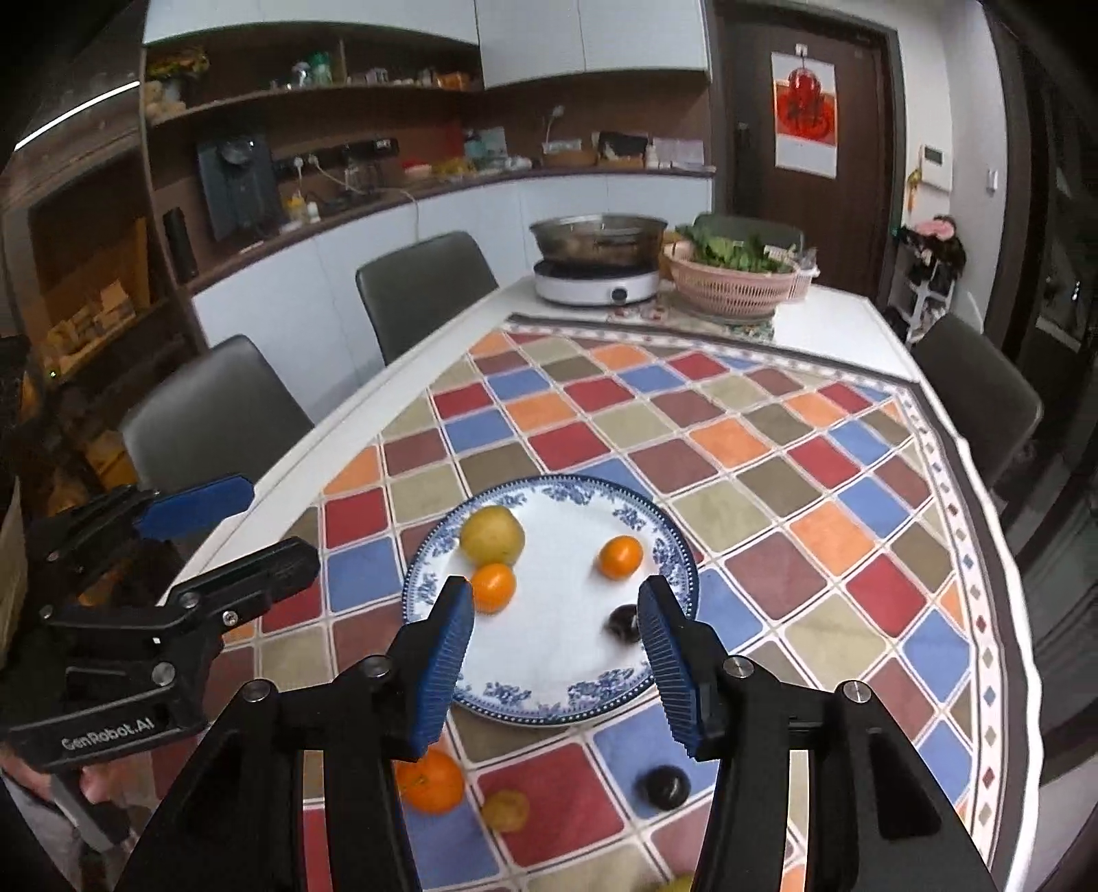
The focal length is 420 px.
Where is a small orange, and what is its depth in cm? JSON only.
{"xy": [619, 558], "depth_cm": 29.5}
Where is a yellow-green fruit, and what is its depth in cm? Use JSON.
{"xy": [489, 537], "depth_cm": 29.8}
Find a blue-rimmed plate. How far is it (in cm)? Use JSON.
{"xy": [543, 661], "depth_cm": 26.2}
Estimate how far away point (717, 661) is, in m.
0.081
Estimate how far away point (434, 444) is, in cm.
46.0
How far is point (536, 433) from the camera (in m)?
0.456
